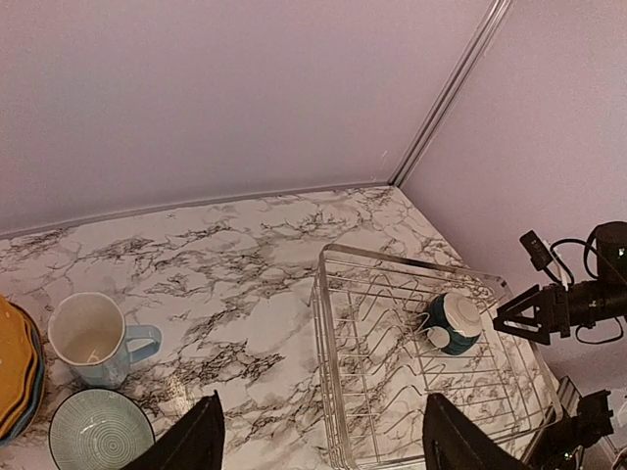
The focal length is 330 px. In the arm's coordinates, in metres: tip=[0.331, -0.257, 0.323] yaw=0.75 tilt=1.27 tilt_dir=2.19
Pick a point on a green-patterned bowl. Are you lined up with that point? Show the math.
Green-patterned bowl: at (101, 431)
Going straight down, the gripper lands: below the picture
Error right in the picture ≈ -0.141 m
Error up in the picture ≈ 0.022 m
Picture right, in the arm's axes = (cos(yaw), sin(yaw)) = (cos(0.75), sin(0.75)) = (0.732, 0.682)
Picture up, in the arm's axes = (-sin(yaw), cos(yaw)) = (-0.682, 0.732)
Move = error right · picture right + error up · picture up = -0.141 · (0.732, 0.682) + 0.022 · (-0.682, 0.732) = (-0.118, -0.080) m
New position = tip + move = (0.331, -0.257) + (-0.118, -0.080) = (0.213, -0.337) m
Distance to move = √((-0.118)² + (-0.080)²) = 0.143 m
Lined up (within 0.02 m)? 0.143 ≥ 0.02, so no
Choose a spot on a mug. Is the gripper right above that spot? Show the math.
Mug: at (90, 335)
Going straight down, the gripper lands: below the picture
Error right in the picture ≈ -0.172 m
Error up in the picture ≈ 0.114 m
Picture right, in the arm's axes = (cos(yaw), sin(yaw)) = (cos(0.75), sin(0.75)) = (0.732, 0.682)
Picture up, in the arm's axes = (-sin(yaw), cos(yaw)) = (-0.682, 0.732)
Move = error right · picture right + error up · picture up = -0.172 · (0.732, 0.682) + 0.114 · (-0.682, 0.732) = (-0.204, -0.034) m
New position = tip + move = (0.331, -0.257) + (-0.204, -0.034) = (0.127, -0.291) m
Distance to move = √((-0.204)² + (-0.034)²) = 0.207 m
Lined up (within 0.02 m)? 0.207 ≥ 0.02, so no
